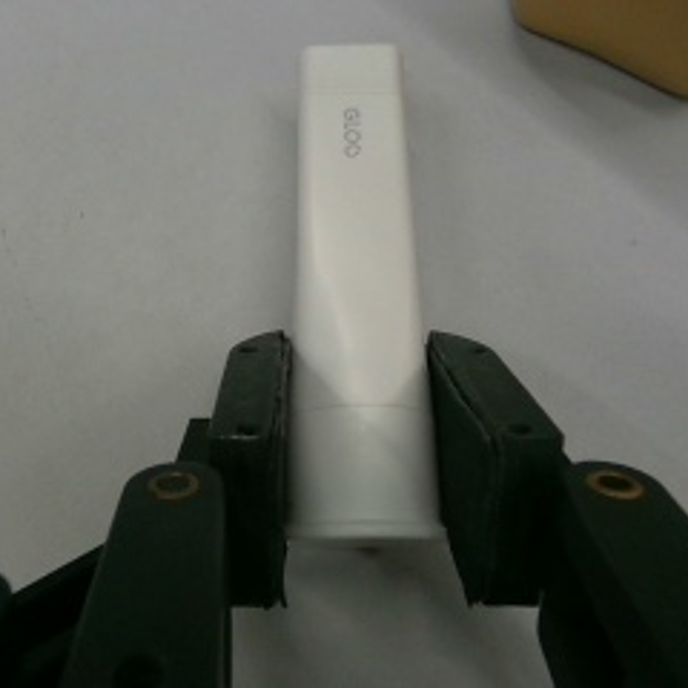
(1) width of the glue stick seen at (354,245) in m? Format: JSON
Solution: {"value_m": 0.017}
(2) How far back from the lens is the glue stick seen at (354,245) in m? Format: JSON
Solution: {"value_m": 0.088}
